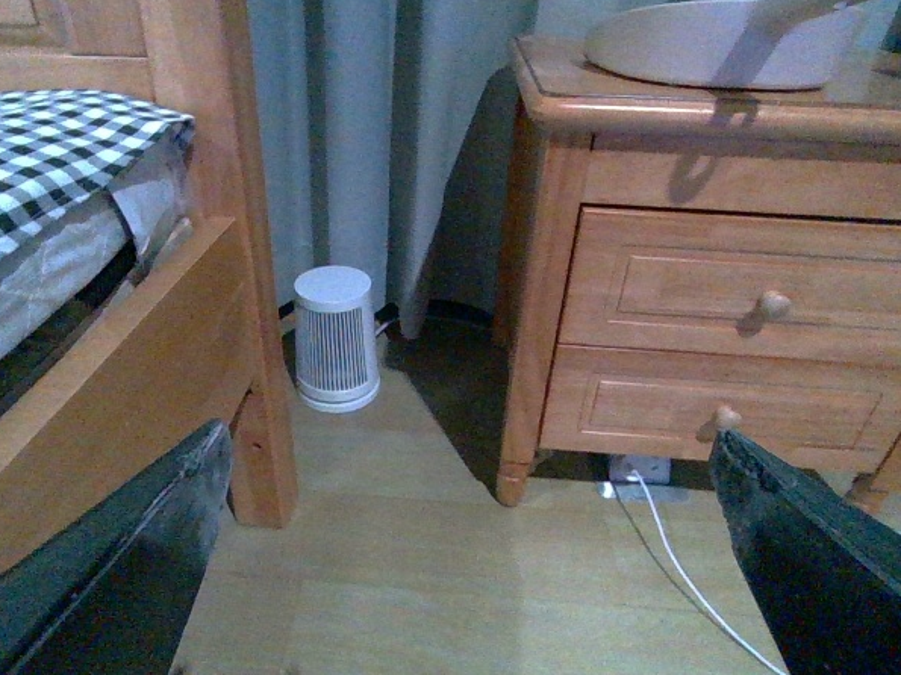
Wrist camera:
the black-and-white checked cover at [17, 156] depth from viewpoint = 30.3 centimeters
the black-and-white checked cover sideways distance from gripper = 21.0 centimeters to the left
